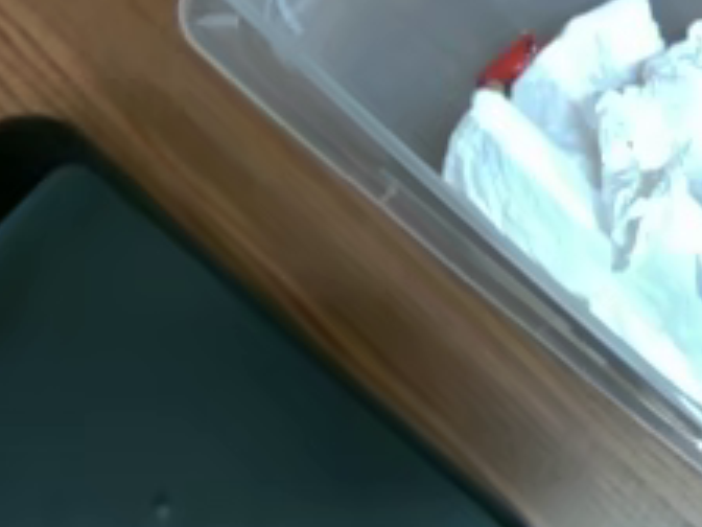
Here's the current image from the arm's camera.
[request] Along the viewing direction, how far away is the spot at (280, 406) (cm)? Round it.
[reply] 43 cm.
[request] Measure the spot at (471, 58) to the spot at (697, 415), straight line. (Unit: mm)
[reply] 188 mm.
